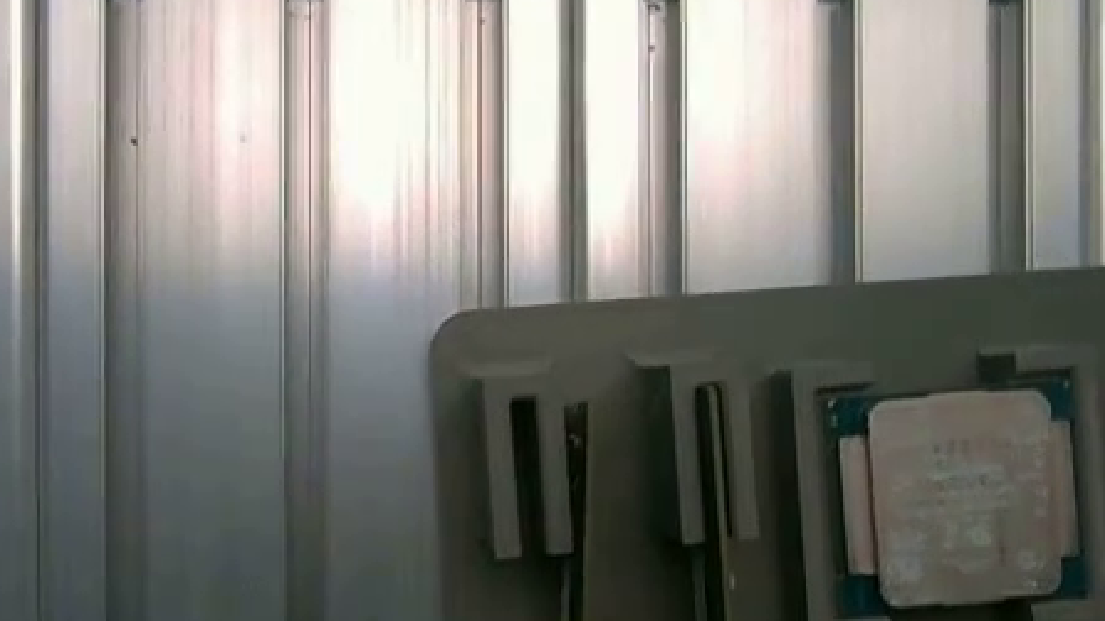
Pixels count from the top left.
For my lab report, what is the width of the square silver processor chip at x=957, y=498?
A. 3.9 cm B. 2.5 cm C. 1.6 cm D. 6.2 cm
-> A
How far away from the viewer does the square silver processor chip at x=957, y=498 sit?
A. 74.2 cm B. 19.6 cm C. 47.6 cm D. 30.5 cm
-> B
